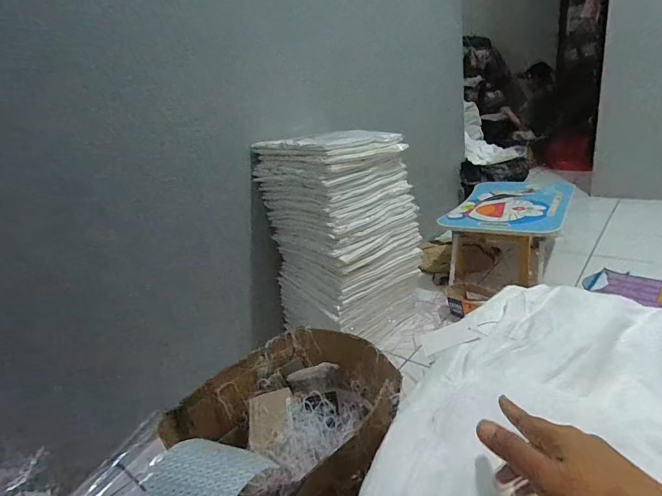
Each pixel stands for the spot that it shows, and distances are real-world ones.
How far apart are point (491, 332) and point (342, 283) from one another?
1.791 ft

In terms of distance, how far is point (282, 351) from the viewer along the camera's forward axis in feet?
2.441

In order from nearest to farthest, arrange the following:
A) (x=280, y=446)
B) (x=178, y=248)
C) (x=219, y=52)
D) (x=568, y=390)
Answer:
1. (x=568, y=390)
2. (x=280, y=446)
3. (x=178, y=248)
4. (x=219, y=52)

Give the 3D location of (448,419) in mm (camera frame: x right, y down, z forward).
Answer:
(123, 179, 396)

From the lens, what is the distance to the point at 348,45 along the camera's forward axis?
67.08 inches

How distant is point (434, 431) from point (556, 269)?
1.285 metres

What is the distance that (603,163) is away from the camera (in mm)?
2232

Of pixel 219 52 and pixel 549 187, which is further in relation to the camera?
pixel 549 187

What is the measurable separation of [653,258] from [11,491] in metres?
1.898

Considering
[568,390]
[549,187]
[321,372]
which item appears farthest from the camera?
[549,187]

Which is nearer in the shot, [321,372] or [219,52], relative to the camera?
[321,372]

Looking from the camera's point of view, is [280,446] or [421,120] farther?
[421,120]

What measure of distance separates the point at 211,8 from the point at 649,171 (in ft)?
7.744

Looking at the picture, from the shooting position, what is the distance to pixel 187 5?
121.0 cm

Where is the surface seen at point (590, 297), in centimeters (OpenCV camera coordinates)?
(35.2, 6.7, 49.7)

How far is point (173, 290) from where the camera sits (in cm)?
106.8

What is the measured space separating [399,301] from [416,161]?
104.6cm

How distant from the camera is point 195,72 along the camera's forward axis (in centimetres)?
124.4

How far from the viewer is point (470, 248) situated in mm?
1568

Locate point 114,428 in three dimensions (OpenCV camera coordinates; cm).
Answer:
(-47.1, 39.5, 90.8)

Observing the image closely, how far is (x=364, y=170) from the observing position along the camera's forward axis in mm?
1033

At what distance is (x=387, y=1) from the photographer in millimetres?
1724

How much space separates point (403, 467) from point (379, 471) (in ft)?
0.092
